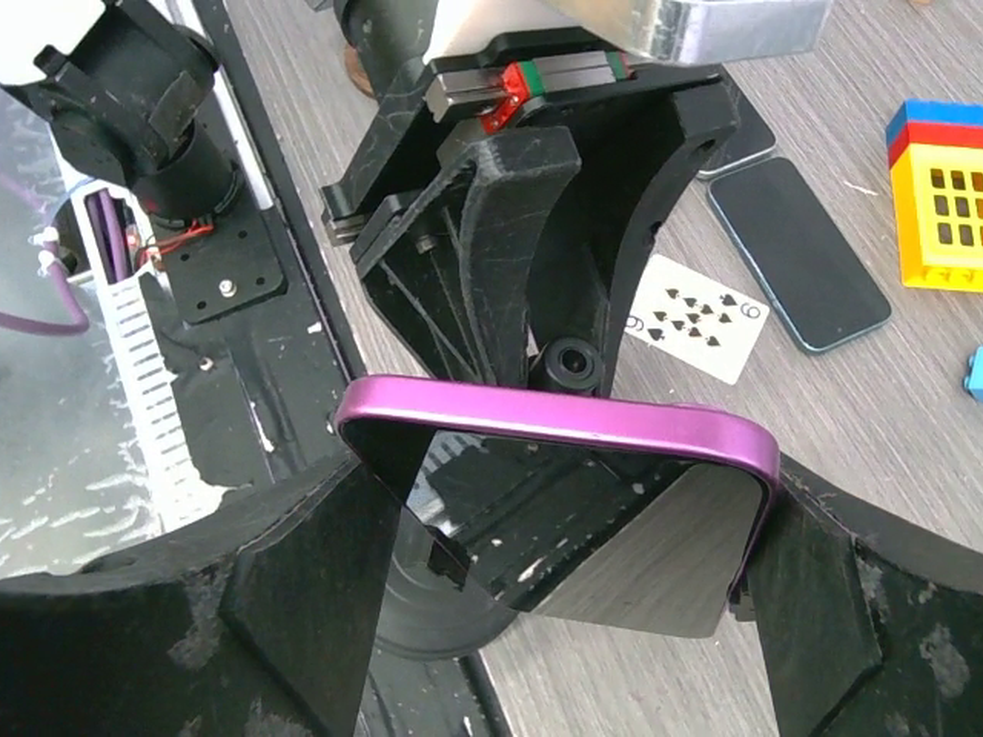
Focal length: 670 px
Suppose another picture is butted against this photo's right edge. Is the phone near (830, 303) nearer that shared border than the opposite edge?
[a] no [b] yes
b
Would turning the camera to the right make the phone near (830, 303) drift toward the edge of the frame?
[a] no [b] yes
a
